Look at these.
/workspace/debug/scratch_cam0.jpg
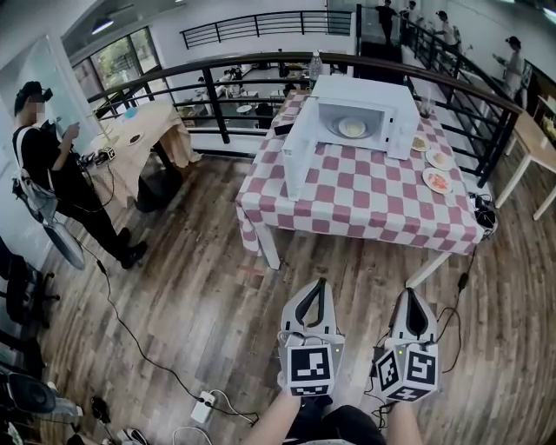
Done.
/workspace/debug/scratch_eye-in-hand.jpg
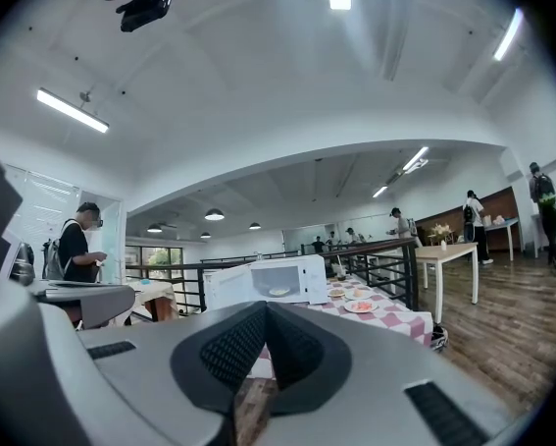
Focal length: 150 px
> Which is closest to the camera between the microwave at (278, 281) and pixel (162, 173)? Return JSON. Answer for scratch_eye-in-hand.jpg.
{"estimate": "microwave at (278, 281)"}
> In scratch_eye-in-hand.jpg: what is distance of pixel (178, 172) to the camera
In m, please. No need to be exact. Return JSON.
{"estimate_m": 2.0}
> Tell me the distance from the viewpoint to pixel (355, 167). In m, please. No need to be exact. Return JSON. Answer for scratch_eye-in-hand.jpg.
{"estimate_m": 3.5}
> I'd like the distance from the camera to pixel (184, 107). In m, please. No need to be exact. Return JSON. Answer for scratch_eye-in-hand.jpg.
{"estimate_m": 1.7}
